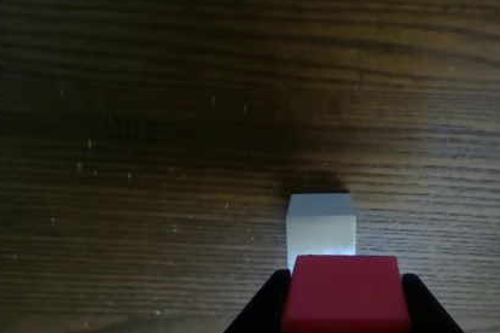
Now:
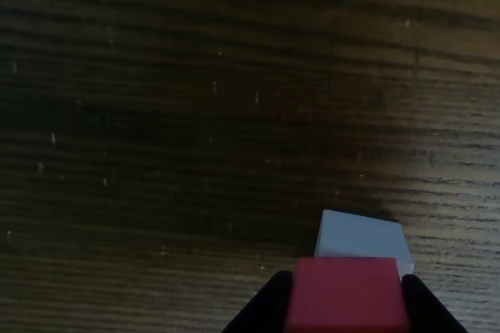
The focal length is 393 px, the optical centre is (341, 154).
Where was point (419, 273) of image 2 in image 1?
[373, 238]
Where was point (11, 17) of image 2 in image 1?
[59, 54]
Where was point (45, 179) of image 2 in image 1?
[82, 175]
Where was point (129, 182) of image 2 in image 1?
[148, 175]
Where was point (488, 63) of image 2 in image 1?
[413, 77]
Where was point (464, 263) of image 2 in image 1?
[406, 228]
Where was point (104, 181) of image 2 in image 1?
[128, 175]
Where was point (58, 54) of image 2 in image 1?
[94, 80]
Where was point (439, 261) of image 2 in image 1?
[387, 227]
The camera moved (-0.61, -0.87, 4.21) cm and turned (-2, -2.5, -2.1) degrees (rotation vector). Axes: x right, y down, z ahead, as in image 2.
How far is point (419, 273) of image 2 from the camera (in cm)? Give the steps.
Same point in image 1: (373, 238)
Lens distortion: small
With the camera's turn undone = (373, 238) rotated by (2, 2.5, 2.1) degrees = (387, 226)
Disparity in y = 226 - 273 = -47 px
Pixels from centre = 226 - 154 = 72 px
Depth = (focal length * move down - pixels from centre * move ahead) / disparity = (393 * (-0.87) - 72 * 4.21) / (-47) = (-341.91 - 303.12) / (-47) = -645.03 / (-47) = 13.7 cm
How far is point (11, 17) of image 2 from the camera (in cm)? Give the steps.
Same point in image 1: (59, 54)
Lens distortion: small
With the camera's turn undone = (59, 54) rotated by (2, 2.5, 2.1) degrees = (86, 33)
Disparity in x = 86 - 11 = 75 px
Pixels from centre = 86 - 341 = -255 px
Depth = (focal length * move right - pixels from centre * move ahead) / disparity = (393 * (-0.61) - (-255) * 4.21) / 75 = (-239.73 - (-1073.55)) / 75 = 833.82 / 75 = 11.1 cm
